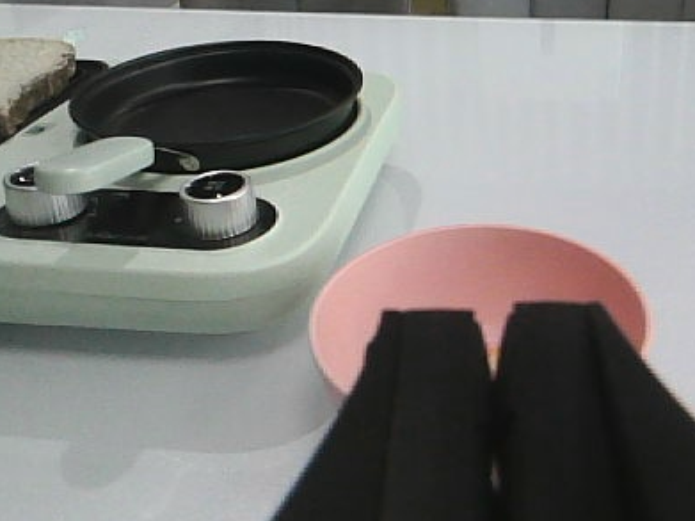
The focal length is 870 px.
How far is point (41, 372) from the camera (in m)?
0.400
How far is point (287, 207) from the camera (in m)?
0.418
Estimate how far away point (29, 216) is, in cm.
39.9
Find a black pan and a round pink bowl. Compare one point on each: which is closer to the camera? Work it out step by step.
Black pan: at (239, 105), depth ≈ 54.5 cm
Round pink bowl: at (480, 269), depth ≈ 39.1 cm
Depths: 39.1 < 54.5
Answer: round pink bowl
